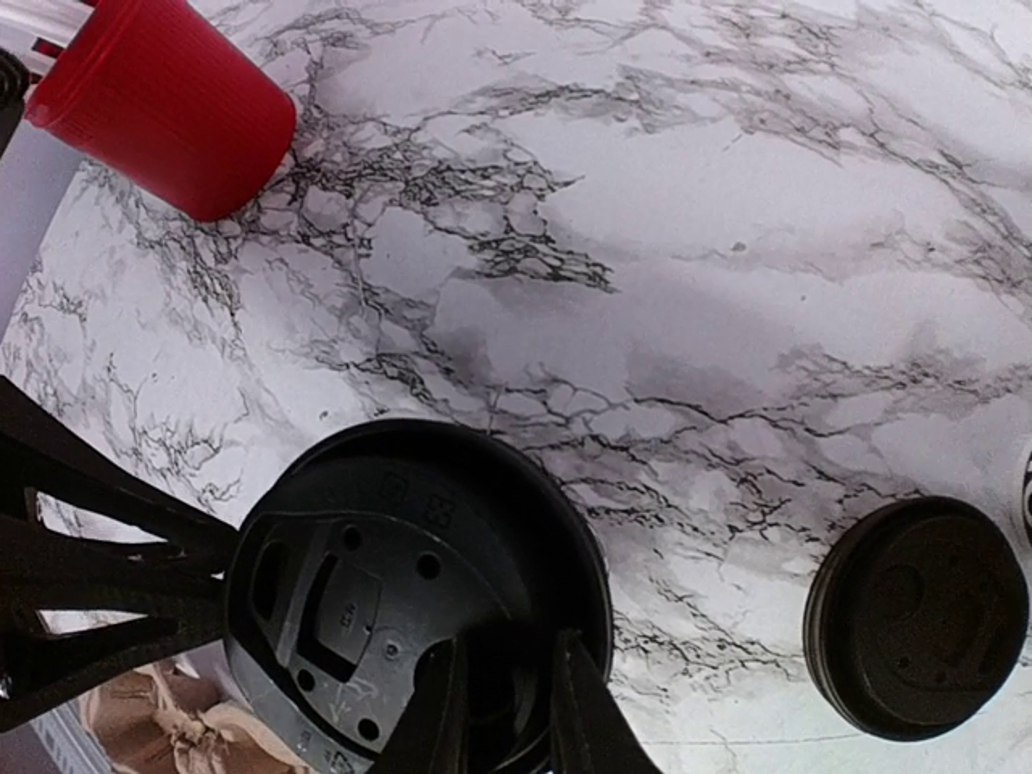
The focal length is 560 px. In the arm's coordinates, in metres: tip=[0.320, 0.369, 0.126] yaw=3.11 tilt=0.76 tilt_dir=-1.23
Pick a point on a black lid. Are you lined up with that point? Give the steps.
Black lid: at (919, 595)
Going straight down, the gripper lands at: (509, 664)
Gap right in the image: about 0.113 m
Gap up in the image: about -0.008 m (as if seen from straight overhead; perspective puts the point's pixel above the landing spot)
Image right, in the arm's axes = (cos(yaw), sin(yaw)) = (cos(3.11), sin(3.11)) = (-1.000, 0.032)
Image up, in the arm's axes = (-sin(yaw), cos(yaw)) = (-0.032, -1.000)
Move = gap right * image right + gap up * image up = 0.113 * (-1.000, 0.032) + (-0.008) * (-0.032, -1.000) = (-0.113, 0.012) m
Target = tip + move = (0.320, 0.369) + (-0.113, 0.012) = (0.207, 0.381) m
Distance to move = sqrt((-0.113)^2 + 0.012^2) = 0.114 m
Lined up (within 0.02 m)? 0.114 >= 0.02, so no
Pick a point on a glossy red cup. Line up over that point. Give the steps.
Glossy red cup: at (149, 92)
Going straight down, the gripper lands at: (509, 664)
Gap right in the image: about -0.191 m
Gap up in the image: about 0.223 m
Image right, in the arm's axes = (cos(yaw), sin(yaw)) = (cos(3.11), sin(3.11)) = (-1.000, 0.032)
Image up, in the arm's axes = (-sin(yaw), cos(yaw)) = (-0.032, -1.000)
Move = gap right * image right + gap up * image up = -0.191 * (-1.000, 0.032) + 0.223 * (-0.032, -1.000) = (0.184, -0.229) m
Target = tip + move = (0.320, 0.369) + (0.184, -0.229) = (0.504, 0.140) m
Distance to move = sqrt(0.184^2 + (-0.229)^2) = 0.294 m
Lined up before moving (within 0.02 m)? 0.294 >= 0.02, so no
